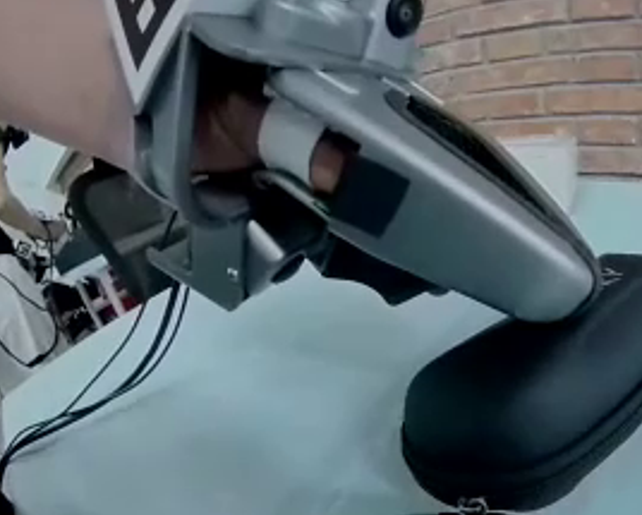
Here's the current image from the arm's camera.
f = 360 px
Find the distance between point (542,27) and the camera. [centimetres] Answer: 56.4
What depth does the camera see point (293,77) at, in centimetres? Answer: 9.5
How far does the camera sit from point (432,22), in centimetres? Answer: 71.9
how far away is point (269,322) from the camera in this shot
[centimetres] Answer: 31.9
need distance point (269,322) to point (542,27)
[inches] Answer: 27.4
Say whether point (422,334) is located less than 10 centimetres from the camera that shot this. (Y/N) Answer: N
